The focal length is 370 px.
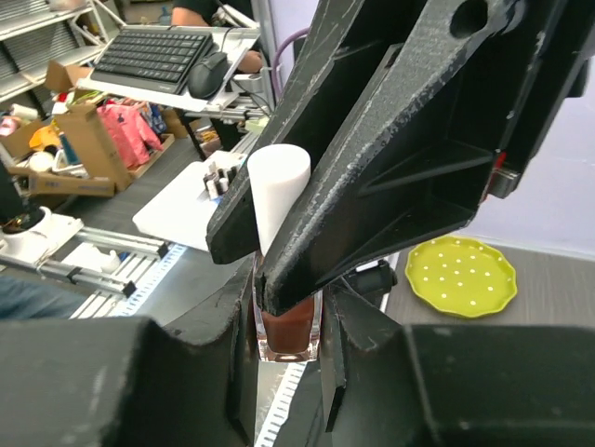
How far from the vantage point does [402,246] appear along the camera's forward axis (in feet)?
0.376

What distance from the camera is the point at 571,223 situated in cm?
72.7

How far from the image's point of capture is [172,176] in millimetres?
2598

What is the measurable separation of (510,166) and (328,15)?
7.2 centimetres

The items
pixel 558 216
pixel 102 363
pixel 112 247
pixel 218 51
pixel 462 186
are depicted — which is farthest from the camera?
pixel 112 247

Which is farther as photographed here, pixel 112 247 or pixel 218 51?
pixel 112 247

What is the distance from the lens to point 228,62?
0.651 meters

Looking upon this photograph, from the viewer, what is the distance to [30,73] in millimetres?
3171

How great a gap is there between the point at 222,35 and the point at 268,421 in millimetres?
676

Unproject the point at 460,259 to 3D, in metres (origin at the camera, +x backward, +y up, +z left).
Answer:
(-0.719, -0.072, -0.321)

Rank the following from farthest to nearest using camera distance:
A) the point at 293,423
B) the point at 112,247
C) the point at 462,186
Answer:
the point at 112,247, the point at 293,423, the point at 462,186

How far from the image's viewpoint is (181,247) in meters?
0.847

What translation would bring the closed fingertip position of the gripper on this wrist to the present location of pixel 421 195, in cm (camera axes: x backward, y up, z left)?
(2.6, 2.7, -4.5)

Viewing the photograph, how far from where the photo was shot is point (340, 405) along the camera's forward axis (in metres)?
0.073

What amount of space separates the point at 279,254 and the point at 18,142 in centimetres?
373.5

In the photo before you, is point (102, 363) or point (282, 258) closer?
point (102, 363)

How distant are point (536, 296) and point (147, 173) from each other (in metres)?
2.588

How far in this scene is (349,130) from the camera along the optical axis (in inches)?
3.53

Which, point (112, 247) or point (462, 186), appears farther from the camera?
point (112, 247)

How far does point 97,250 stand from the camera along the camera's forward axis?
862mm

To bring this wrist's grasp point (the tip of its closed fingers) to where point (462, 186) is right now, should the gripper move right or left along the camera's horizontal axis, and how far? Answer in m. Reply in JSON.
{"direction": "right", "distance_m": 0.056}

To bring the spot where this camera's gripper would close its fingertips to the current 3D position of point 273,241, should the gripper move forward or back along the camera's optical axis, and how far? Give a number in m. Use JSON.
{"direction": "back", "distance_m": 0.054}

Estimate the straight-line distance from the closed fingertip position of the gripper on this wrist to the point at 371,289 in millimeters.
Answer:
423

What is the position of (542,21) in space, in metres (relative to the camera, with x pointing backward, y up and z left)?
(-0.084, 0.047, -0.057)

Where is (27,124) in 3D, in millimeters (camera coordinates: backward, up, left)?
(-3029, 829, 2284)

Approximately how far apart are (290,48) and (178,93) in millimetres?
227

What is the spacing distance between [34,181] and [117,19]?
234.2 centimetres
